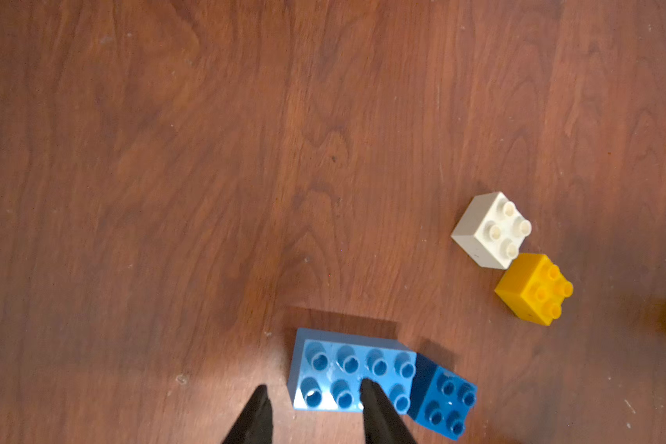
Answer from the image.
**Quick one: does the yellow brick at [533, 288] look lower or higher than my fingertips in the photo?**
Higher.

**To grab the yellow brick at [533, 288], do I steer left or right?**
Right.

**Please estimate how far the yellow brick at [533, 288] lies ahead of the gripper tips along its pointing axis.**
About 0.067 m.

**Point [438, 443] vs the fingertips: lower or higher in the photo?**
Lower.

